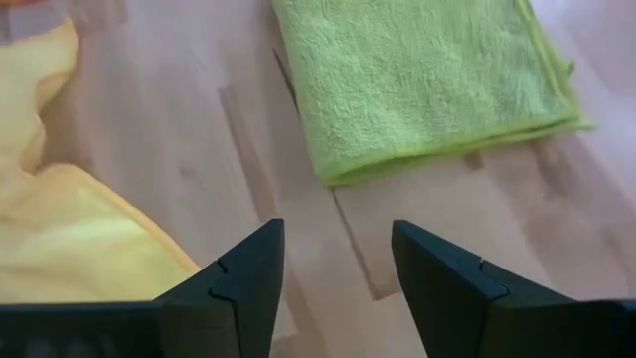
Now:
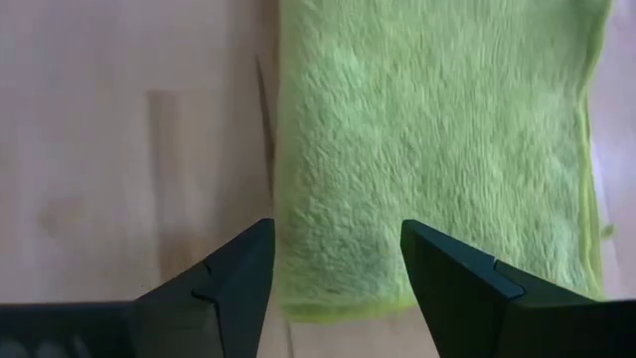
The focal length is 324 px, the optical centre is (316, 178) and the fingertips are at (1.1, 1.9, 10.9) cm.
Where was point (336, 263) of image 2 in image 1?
[342, 132]
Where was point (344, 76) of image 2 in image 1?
[321, 32]
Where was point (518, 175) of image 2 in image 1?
[474, 52]
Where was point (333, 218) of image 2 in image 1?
[334, 108]
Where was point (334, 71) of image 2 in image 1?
[314, 31]
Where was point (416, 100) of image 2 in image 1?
[377, 32]
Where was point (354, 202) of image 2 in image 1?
[346, 97]
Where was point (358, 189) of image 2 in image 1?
[347, 90]
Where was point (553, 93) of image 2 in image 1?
out of view
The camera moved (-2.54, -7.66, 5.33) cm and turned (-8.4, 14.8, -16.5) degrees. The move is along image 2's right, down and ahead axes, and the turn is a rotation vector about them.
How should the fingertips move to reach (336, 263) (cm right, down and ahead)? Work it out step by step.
Match in image 1: (342, 132)
Lens distortion: small
Corrected for the turn = (342, 132) rotated by (8.4, -14.8, 16.5) degrees = (278, 80)
Shift in y = 80 - 263 = -183 px
Pixels from centre = 80 - 178 = -98 px
Depth = (focal length * move down - pixels from centre * move ahead) / shift = (324 * (-7.66) - (-98) * 5.33) / (-183) = (-2481.84 - (-522.34)) / (-183) = -1959.5 / (-183) = 10.7 cm
Right of the camera = (x - centre x) * depth / focal length = (336 - 316) * 10.7 / 324 = 0.7 cm
Down from the camera = (y - centre y) * depth / focal length = (263 - 178) * 10.7 / 324 = 2.8 cm
Offset = (right, down, depth) - fingertips = (0.7, 2.8, 10.7) - (1.1, 1.9, 10.9) = (-0.4, 0.9, -0.2) cm
Between the fingers? yes
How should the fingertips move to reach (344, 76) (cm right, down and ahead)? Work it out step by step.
Match in image 1: (321, 32)
Lens distortion: small
Corrected for the turn = (321, 32) rotated by (8.4, -14.8, 16.5) degrees = (287, -36)
Shift in y = -36 - 76 = -112 px
Pixels from centre = -36 - 178 = -214 px
Depth = (focal length * move down - pixels from centre * move ahead) / shift = (324 * (-7.66) - (-214) * 5.33) / (-112) = (-2481.84 - (-1140.62)) / (-112) = -1341.22 / (-112) = 12.0 cm
Right of the camera = (x - centre x) * depth / focal length = (344 - 316) * 12.0 / 324 = 1.0 cm
Down from the camera = (y - centre y) * depth / focal length = (76 - 178) * 12.0 / 324 = -3.8 cm
Offset = (right, down, depth) - fingertips = (1.0, -3.8, 12.0) - (1.1, 1.9, 10.9) = (-0.1, -5.7, 1.1) cm
Between the fingers? no
